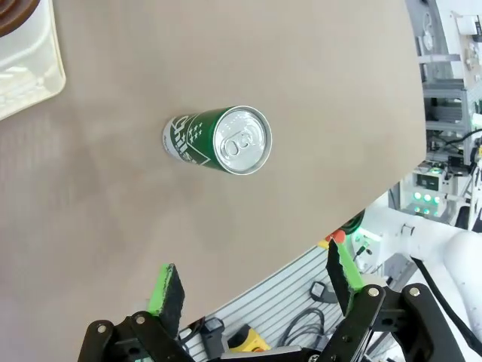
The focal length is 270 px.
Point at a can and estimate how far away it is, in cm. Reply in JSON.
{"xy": [230, 139], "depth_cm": 19.8}
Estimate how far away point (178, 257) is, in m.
0.337
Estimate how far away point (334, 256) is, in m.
0.145
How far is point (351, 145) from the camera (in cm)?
47.9
